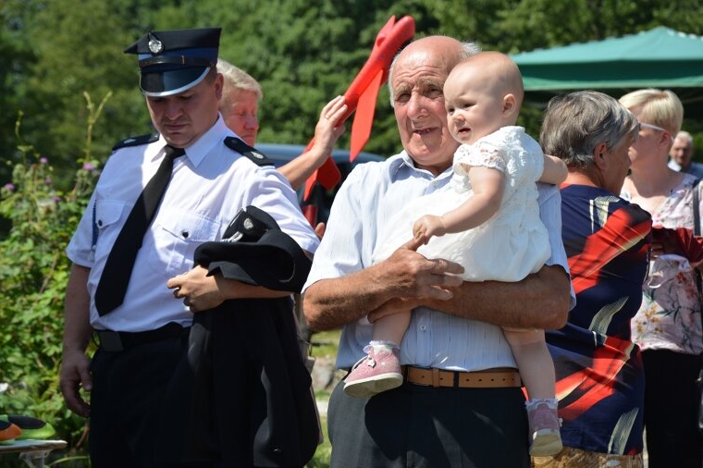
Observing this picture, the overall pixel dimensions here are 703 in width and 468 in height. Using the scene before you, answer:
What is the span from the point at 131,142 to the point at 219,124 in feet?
1.42

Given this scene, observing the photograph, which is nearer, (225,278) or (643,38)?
(225,278)

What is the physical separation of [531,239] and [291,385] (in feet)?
5.57

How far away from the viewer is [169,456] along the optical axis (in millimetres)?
6818

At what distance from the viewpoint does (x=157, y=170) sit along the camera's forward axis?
7427 millimetres

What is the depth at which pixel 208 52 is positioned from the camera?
7.60 metres

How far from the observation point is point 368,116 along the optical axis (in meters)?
7.90

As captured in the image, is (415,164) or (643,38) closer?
(415,164)

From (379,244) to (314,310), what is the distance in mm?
259

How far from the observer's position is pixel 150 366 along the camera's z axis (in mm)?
7111

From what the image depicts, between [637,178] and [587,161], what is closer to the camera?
[587,161]

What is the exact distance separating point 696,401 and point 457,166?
344 centimetres

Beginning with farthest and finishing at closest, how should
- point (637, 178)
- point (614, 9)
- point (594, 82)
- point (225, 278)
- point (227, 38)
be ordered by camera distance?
point (227, 38), point (614, 9), point (594, 82), point (637, 178), point (225, 278)

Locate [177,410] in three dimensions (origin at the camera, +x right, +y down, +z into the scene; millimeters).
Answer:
(-563, 569, 6851)

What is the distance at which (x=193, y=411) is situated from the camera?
6829 millimetres

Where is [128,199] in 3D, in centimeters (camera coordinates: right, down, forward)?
(-78, -12, 745)

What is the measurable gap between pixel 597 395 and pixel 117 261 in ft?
5.48

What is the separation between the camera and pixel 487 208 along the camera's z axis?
5333 millimetres

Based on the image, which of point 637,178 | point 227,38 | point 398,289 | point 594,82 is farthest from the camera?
point 227,38

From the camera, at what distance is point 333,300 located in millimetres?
5712

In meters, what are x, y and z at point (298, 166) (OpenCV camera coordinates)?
(-0.22, -0.28, 8.73)

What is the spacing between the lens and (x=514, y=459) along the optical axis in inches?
223

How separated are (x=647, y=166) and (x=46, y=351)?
149 inches
